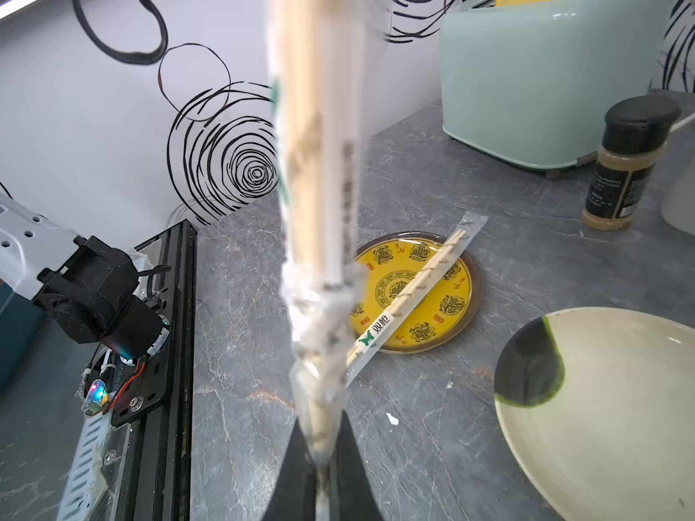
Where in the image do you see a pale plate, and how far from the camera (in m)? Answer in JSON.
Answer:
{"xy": [633, 405], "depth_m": 0.211}

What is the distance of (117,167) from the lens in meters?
0.515

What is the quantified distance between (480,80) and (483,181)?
11.6 cm

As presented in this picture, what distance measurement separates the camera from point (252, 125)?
57.6 centimetres

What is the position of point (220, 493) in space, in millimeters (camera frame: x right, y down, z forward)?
(-109, 187, 240)

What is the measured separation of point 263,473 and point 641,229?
0.403m

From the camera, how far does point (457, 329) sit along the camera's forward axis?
26.9 cm

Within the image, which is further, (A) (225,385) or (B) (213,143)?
(B) (213,143)

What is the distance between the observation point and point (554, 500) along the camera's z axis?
18.0 cm

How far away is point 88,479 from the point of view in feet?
0.892

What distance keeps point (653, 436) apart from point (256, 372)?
0.308m

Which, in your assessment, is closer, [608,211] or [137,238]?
[608,211]

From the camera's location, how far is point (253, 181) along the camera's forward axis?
629mm

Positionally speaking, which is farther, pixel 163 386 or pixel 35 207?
pixel 35 207

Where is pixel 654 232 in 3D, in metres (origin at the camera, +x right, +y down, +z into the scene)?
(0.279, -0.024, 0.296)

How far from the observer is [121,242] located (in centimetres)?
58.9

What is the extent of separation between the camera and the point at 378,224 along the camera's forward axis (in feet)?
1.375

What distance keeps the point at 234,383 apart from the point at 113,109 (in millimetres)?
496
